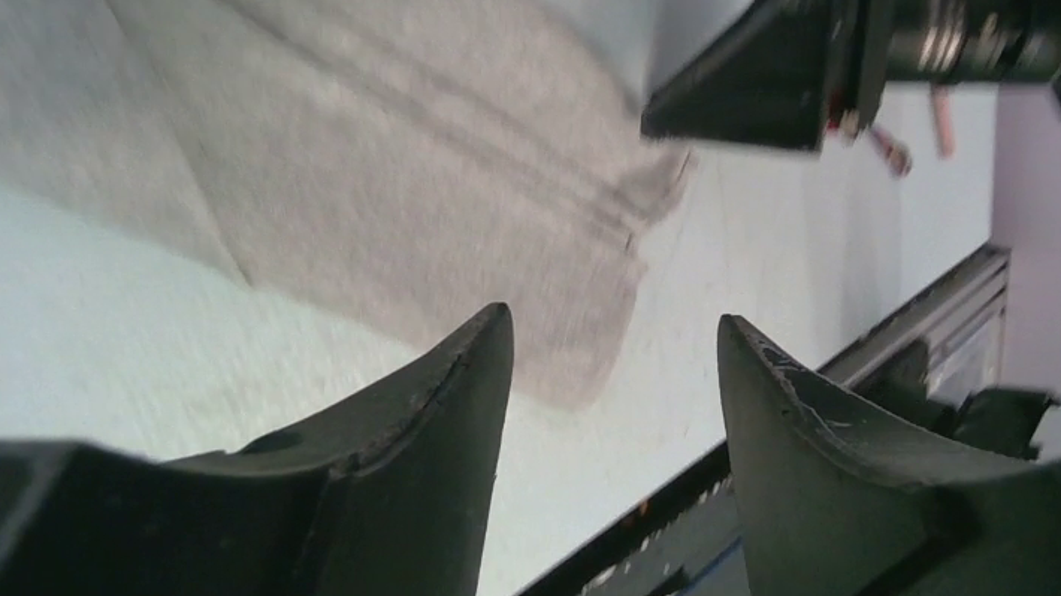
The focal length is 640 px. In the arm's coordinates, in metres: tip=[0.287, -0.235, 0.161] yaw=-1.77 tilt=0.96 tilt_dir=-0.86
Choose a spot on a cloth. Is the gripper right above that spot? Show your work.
Cloth: at (307, 99)
Where the gripper would land: (373, 248)
Gap right in the picture ≈ -0.022 m
Gap up in the picture ≈ 0.058 m
Picture right, in the arm's axes = (cos(yaw), sin(yaw)) = (cos(-1.77), sin(-1.77)) = (-0.198, -0.980)
Picture up, in the arm's axes = (-sin(yaw), cos(yaw)) = (0.980, -0.198)
Move = gap right · picture right + gap up · picture up = -0.022 · (-0.198, -0.980) + 0.058 · (0.980, -0.198) = (0.061, 0.010) m
Goal = tip + move = (0.287, -0.235) + (0.061, 0.010) = (0.348, -0.225) m
Length of the move = √(0.061² + 0.010²) = 0.062 m
Lined up (within 0.02 m)? 0.062 ≥ 0.02, so no
